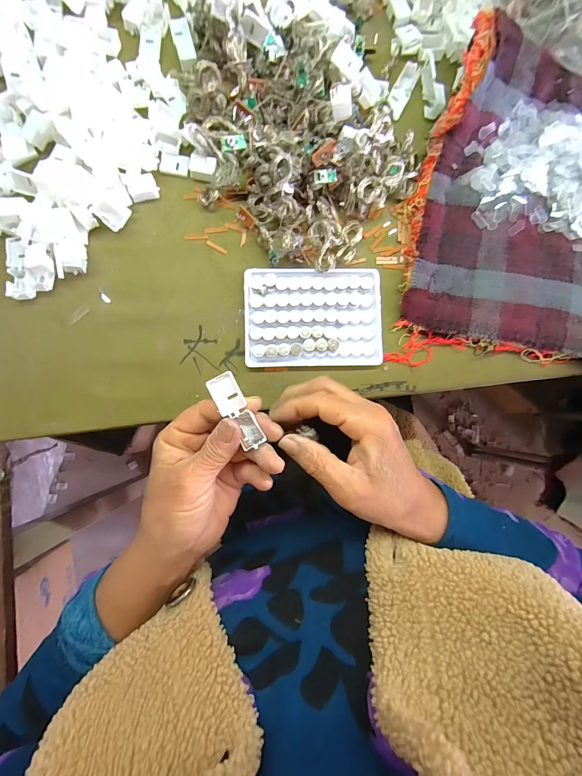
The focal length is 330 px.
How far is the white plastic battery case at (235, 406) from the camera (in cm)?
22.8
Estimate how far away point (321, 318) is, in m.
0.309
